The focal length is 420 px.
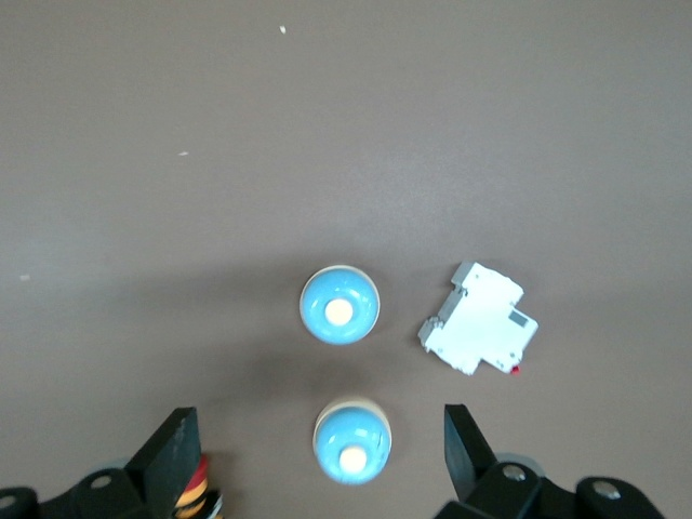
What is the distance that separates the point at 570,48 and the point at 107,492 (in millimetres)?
404

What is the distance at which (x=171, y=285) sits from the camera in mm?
343

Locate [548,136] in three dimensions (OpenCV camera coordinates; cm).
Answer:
(16.3, -10.1, 33.8)

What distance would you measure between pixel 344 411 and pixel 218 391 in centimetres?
10.7

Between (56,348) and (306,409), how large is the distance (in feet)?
0.70

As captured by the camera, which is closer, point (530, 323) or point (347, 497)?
point (530, 323)

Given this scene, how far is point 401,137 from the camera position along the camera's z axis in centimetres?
33.8

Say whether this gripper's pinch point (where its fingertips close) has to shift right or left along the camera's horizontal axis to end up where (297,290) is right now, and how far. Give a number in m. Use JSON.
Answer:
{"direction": "left", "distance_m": 0.031}

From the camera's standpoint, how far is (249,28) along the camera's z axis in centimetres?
33.3

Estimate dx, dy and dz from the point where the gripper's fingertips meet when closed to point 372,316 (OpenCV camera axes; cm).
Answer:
(2.9, -1.8, 15.2)

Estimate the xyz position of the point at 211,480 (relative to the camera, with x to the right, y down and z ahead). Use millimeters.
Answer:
(-116, 185, 351)

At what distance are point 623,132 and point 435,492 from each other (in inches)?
13.27

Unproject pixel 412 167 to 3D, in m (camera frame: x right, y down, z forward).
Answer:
(0.052, -0.076, 0.339)

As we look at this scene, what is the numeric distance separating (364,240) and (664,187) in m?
0.25

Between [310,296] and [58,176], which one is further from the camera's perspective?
[58,176]

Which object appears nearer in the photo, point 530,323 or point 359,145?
point 530,323

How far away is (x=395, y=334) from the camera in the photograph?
347 millimetres

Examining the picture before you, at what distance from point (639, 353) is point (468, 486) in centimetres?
31.1

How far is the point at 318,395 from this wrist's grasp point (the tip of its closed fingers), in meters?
0.19

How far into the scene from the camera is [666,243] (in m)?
0.34

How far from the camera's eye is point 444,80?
33.5 cm

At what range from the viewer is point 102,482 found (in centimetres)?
10.2

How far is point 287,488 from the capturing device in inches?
13.84

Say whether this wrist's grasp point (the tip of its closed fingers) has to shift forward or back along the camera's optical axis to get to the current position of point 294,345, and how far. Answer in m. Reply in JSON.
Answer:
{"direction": "forward", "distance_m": 0.183}

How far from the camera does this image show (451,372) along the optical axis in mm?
348
